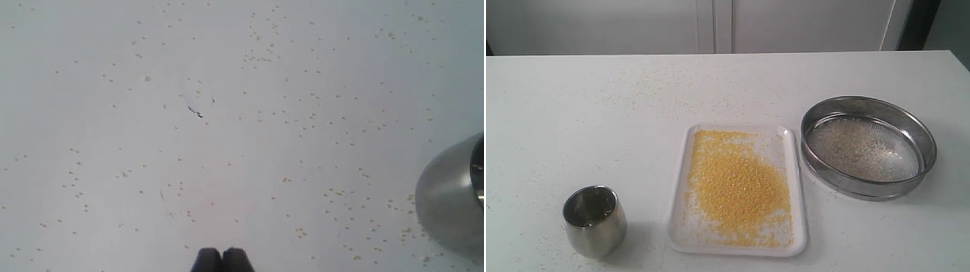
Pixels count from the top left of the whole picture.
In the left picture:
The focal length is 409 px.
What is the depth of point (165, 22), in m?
0.341
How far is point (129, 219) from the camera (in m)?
0.297
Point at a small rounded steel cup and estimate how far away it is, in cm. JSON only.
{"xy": [452, 197], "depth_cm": 23.2}
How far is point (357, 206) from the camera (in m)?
0.294
